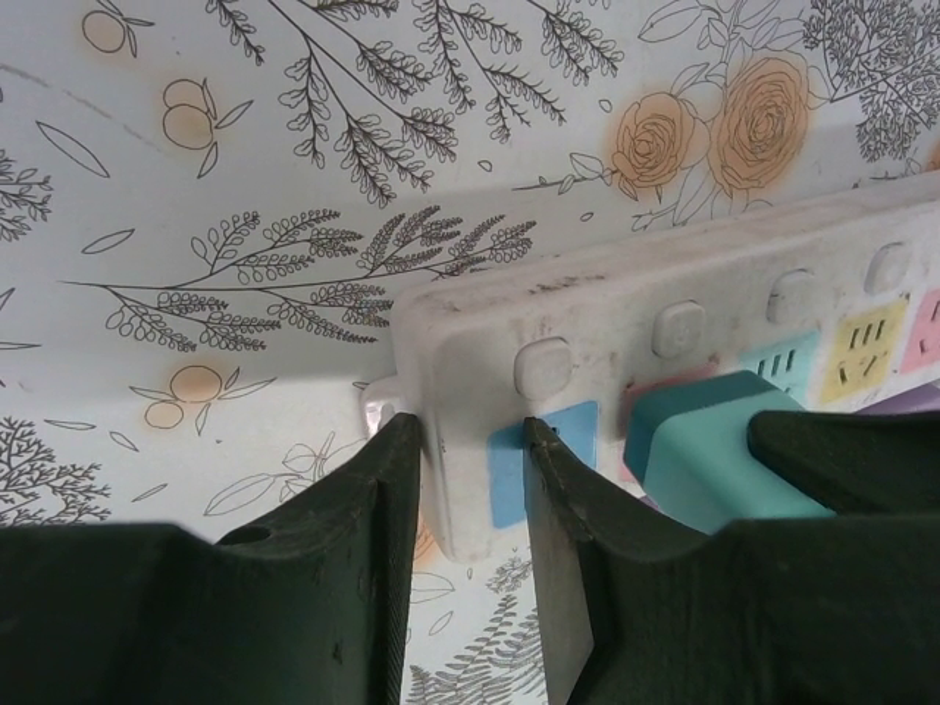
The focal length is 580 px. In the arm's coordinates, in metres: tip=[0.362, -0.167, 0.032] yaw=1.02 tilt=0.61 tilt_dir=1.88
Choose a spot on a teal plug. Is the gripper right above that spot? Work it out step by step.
Teal plug: pixel (686, 454)
Spot straight below the gripper: (469, 426)
Error right in the picture ~ 0.040 m
Error up in the picture ~ 0.002 m
Picture right, in the arm's axes = (cos(yaw), sin(yaw)) = (cos(1.02), sin(1.02)) = (0.523, 0.852)
Picture up, in the arm's axes = (-sin(yaw), cos(yaw)) = (-0.852, 0.523)
Move = error right * picture right + error up * picture up = 0.040 * (0.523, 0.852) + 0.002 * (-0.852, 0.523) = (0.019, 0.035) m
Target = tip + move = (0.362, -0.167) + (0.019, 0.035) = (0.381, -0.132) m
Length of the move = sqrt(0.019**2 + 0.035**2) = 0.040 m
Lined up (within 0.02 m)? 0.040 >= 0.02, so no
